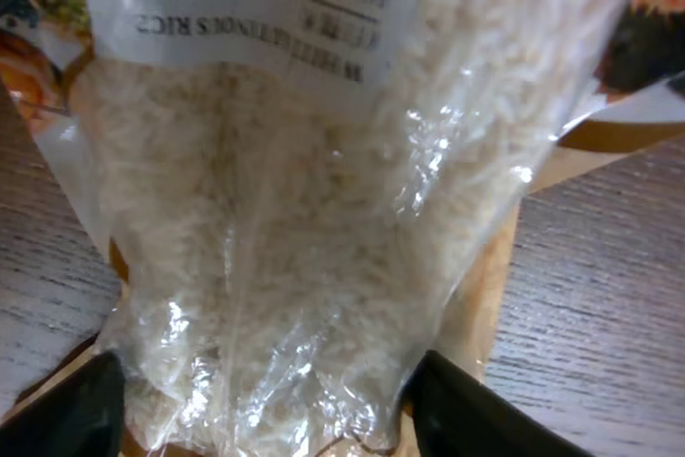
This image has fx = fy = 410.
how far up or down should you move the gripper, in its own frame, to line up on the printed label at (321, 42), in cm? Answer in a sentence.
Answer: The gripper's vertical error to the printed label at (321, 42), expressed in its own frame, is 7.0 cm up.
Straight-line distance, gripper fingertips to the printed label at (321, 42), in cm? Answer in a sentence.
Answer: The printed label at (321, 42) is located 7.1 cm from the end effector's fingertips.
